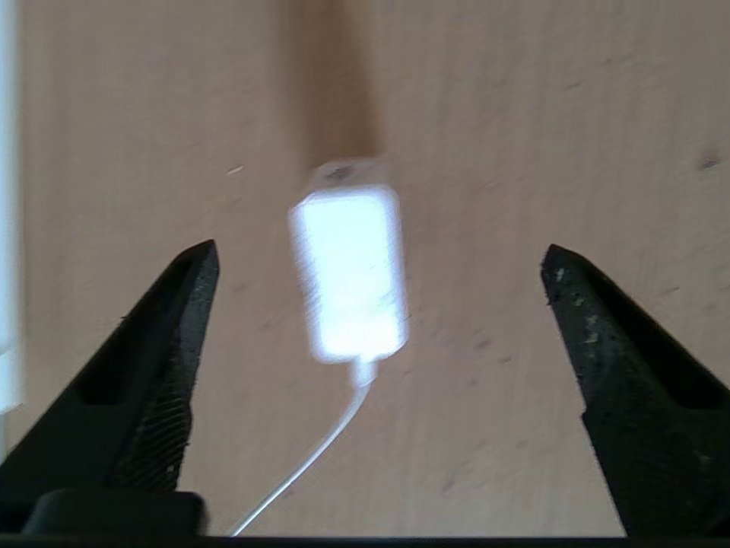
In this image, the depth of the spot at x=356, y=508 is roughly 209 millimeters.
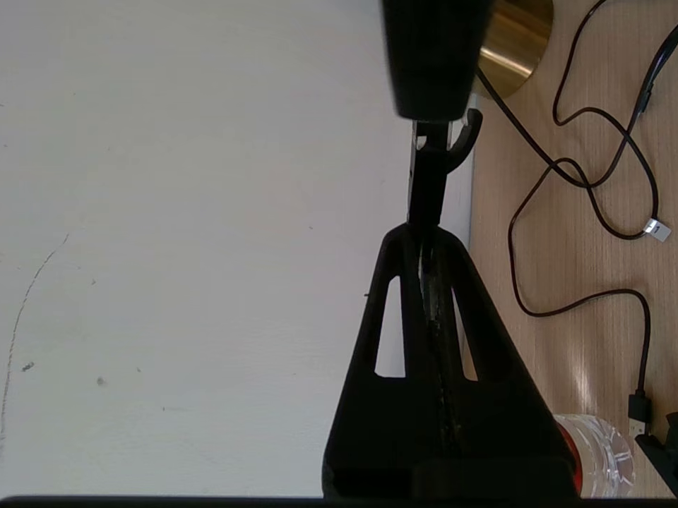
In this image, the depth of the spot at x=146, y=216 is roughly 405 millimeters.
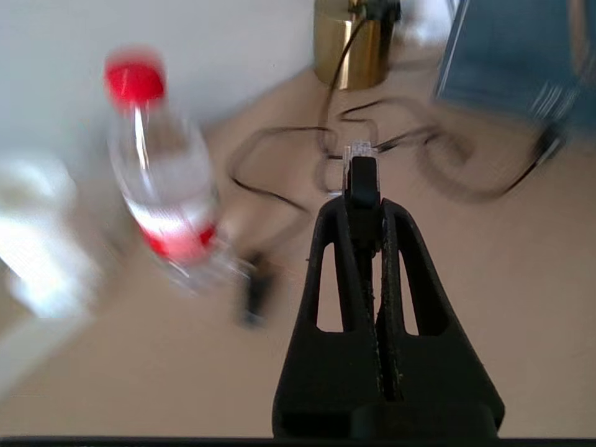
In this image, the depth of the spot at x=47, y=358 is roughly 339 millimeters.
